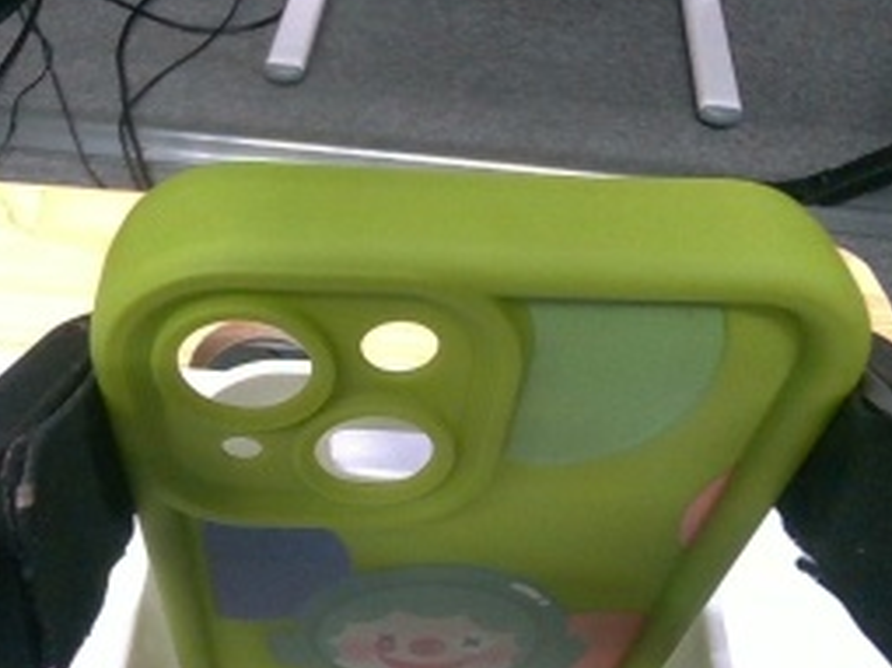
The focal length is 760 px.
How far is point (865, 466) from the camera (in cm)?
7.4
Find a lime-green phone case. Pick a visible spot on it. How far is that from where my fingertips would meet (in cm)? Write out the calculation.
Where the fingertips would meet: at (433, 350), depth ≈ 11.2 cm
Lime-green phone case: at (459, 491), depth ≈ 8.3 cm
Ahead = object depth - fingertip depth = 8.3 - 11.2 = -2.9 cm
Right of the fingertips ≈ 0.1 cm
Down from the fingertips ≈ 1.4 cm
Total distance = sqrt(ahead^2 + right^2 + down^2) = sqrt((-2.9)^2 + 0.1^2 + 1.4^2) = 3.2 cm
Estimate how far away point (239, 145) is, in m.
1.265
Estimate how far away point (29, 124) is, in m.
1.277
